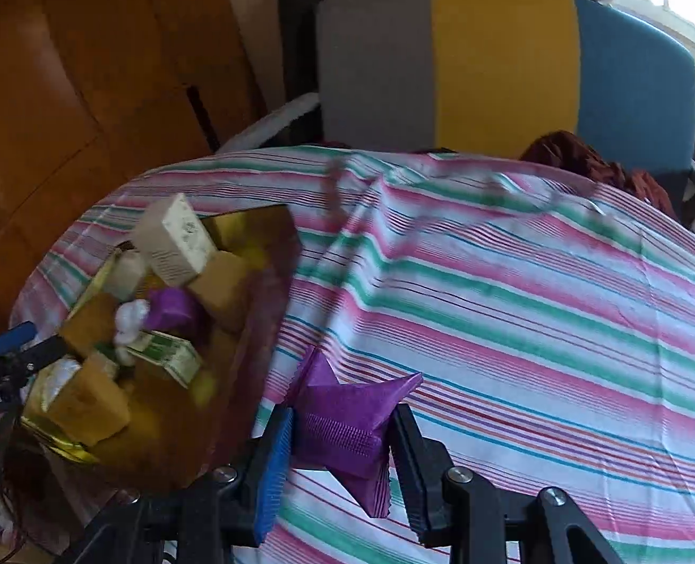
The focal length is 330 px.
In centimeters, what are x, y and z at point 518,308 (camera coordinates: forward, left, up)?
(25.0, -14.6, -1.9)

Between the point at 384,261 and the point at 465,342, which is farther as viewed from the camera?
the point at 384,261

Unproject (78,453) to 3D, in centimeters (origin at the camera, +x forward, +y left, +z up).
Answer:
(20.1, 26.1, -15.5)

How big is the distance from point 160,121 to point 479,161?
1069 mm

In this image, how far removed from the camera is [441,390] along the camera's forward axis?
21.2cm

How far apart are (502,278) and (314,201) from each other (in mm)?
244

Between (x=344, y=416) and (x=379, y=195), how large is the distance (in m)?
0.299

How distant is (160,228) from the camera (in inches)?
10.44

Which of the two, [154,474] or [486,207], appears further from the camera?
[486,207]

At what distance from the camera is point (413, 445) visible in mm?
83

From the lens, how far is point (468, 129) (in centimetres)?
78.1

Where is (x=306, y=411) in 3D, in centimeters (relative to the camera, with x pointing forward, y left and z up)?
(10.7, 1.5, -4.5)

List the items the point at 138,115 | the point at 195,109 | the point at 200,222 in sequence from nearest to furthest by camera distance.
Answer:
the point at 200,222
the point at 138,115
the point at 195,109

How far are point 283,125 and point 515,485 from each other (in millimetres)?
936

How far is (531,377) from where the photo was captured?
0.680 ft

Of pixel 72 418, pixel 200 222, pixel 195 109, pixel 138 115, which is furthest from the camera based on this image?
pixel 195 109

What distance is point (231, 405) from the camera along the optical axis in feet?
0.590

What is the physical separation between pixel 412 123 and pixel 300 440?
3.064 feet

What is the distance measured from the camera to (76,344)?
257mm

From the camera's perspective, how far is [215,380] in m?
0.250

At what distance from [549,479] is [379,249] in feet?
0.819

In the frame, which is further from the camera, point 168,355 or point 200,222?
point 200,222

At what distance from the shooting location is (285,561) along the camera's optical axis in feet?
0.462
